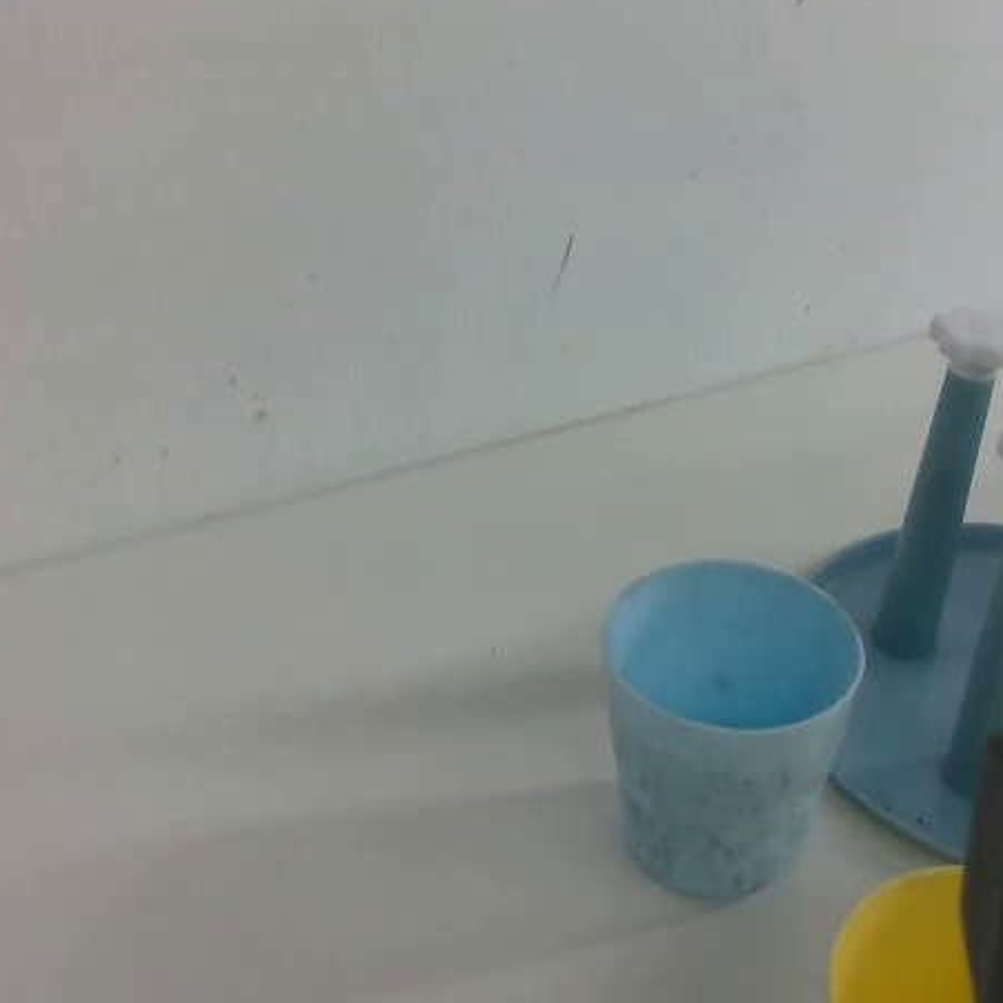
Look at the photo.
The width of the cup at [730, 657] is 70 mm.
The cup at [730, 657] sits 455 mm from the camera.
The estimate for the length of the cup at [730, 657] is 109 mm.
